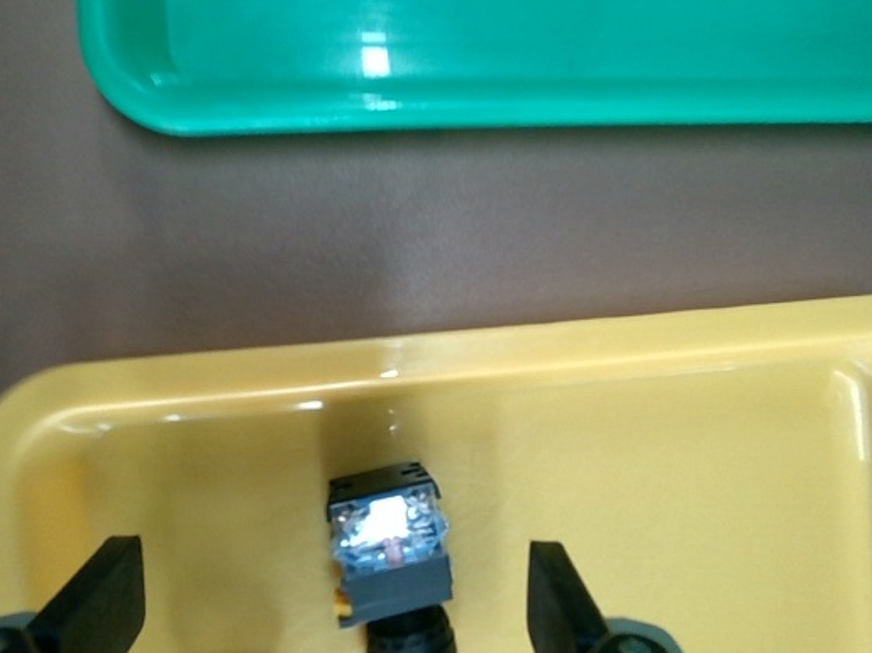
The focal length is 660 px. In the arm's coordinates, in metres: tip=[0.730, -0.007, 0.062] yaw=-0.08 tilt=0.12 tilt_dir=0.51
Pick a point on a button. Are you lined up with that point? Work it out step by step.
Button: at (388, 550)
Spot straight below the gripper: (336, 506)
Offset right in the image ≈ 0.015 m
Offset up in the image ≈ -0.014 m
Image right, in the arm's axes = (cos(yaw), sin(yaw)) = (cos(-0.08), sin(-0.08)) = (0.997, -0.080)
Image up, in the arm's axes = (-sin(yaw), cos(yaw)) = (0.080, 0.997)
Move = offset right × image right + offset up × image up = 0.015 × (0.997, -0.080) + (-0.014) × (0.080, 0.997) = (0.014, -0.015) m
Goal = tip + move = (0.730, -0.007) + (0.014, -0.015) = (0.744, -0.022) m
Distance to move = √(0.014² + (-0.015)²) = 0.021 m
Lined up (within 0.02 m)? 0.021 ≥ 0.02, so no
